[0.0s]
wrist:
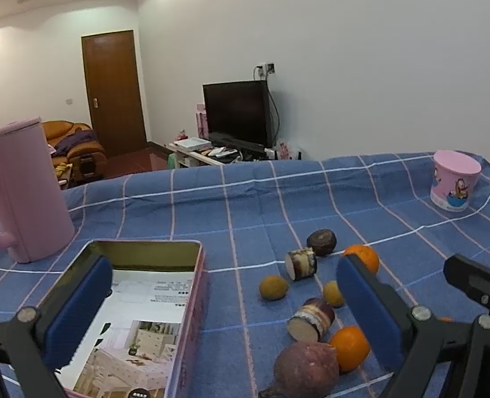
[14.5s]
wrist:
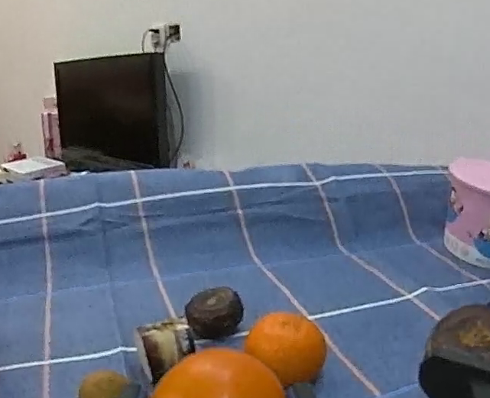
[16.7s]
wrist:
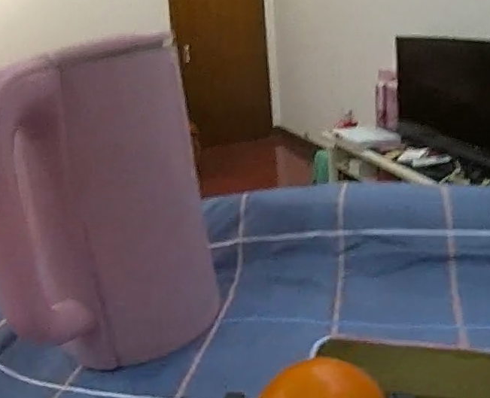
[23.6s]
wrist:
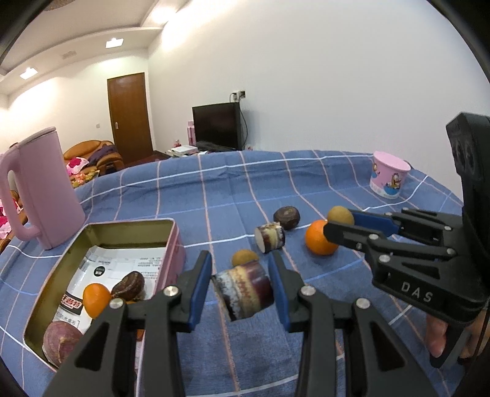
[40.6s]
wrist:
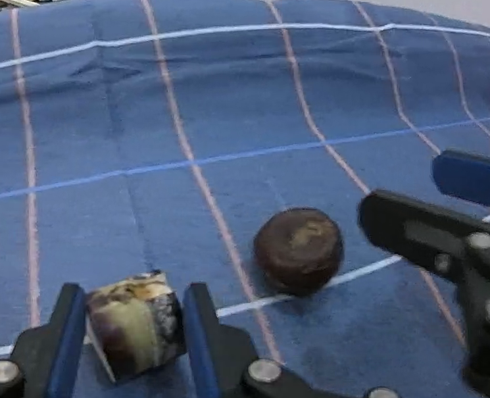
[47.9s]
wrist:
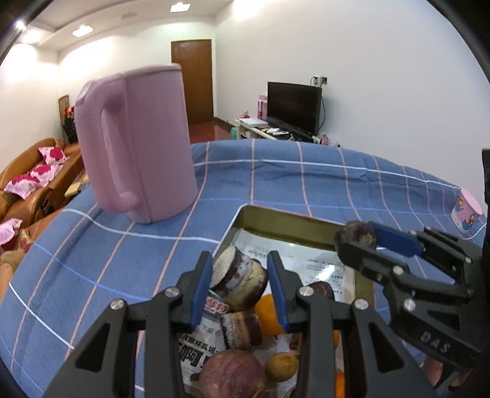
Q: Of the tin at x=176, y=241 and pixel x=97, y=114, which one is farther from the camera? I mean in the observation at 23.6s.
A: pixel x=97, y=114
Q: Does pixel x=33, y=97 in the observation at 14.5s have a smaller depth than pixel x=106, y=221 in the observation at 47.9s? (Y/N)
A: N
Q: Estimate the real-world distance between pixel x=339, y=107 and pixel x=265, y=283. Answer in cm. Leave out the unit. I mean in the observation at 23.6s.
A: 120.1
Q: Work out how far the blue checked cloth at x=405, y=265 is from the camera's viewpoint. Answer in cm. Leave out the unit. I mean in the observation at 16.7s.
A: 34.5
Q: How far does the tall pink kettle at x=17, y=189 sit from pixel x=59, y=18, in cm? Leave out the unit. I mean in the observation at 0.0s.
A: 442.7
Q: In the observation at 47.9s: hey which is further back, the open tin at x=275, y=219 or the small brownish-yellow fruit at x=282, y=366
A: open tin
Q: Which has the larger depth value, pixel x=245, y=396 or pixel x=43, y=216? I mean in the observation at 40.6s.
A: pixel x=43, y=216
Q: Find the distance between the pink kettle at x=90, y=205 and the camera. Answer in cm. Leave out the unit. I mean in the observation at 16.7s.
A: 26.7
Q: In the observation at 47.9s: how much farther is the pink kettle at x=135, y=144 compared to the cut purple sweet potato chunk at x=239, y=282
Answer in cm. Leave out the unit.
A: 8.6
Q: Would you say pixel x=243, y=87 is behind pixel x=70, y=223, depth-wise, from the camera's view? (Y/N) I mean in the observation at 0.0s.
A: Y
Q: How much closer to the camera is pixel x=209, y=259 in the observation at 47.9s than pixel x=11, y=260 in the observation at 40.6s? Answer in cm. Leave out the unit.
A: 4.4
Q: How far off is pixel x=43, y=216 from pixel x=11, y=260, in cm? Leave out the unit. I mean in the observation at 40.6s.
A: 2.9
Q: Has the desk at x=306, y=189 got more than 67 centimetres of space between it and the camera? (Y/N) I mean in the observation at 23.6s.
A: N
